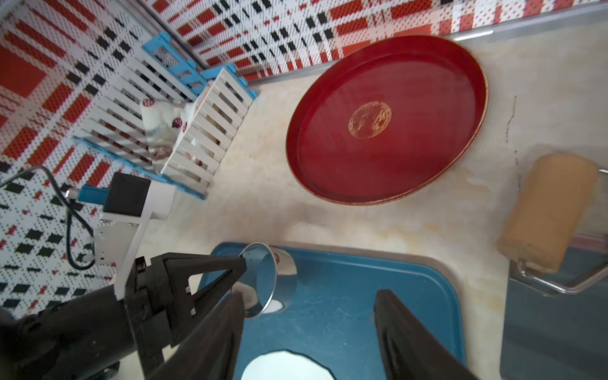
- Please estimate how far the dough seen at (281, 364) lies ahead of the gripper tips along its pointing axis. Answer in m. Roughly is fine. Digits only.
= 0.08
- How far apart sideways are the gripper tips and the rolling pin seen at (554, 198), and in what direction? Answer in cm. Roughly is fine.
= 21 right
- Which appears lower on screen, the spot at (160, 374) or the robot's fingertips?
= the spot at (160, 374)
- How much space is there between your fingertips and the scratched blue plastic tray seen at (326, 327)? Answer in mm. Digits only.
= 198
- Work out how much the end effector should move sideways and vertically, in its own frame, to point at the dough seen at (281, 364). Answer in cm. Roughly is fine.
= 3 left and 22 down
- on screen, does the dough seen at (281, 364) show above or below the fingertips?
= below
